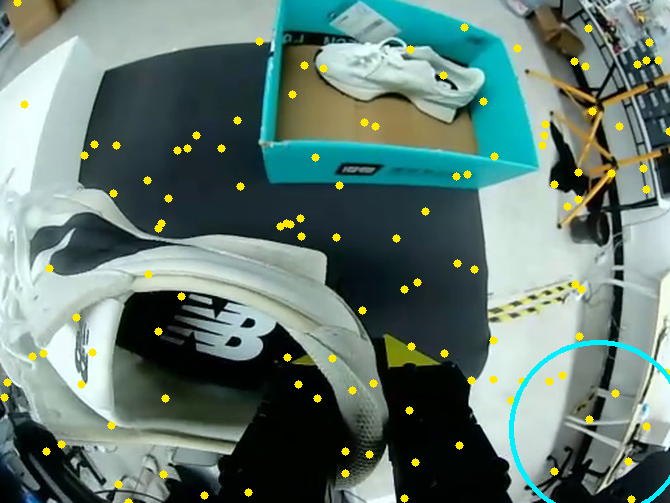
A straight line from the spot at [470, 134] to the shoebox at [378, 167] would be 27.6 cm long.
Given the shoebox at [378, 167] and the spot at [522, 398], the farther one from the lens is the spot at [522, 398].
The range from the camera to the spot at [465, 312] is 47.6 cm.
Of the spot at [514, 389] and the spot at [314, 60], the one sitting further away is the spot at [514, 389].
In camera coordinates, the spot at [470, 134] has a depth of 47.3 cm.
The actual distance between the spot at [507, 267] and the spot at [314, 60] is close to 150.1 cm.
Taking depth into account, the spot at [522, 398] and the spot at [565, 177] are 165.3 cm apart.
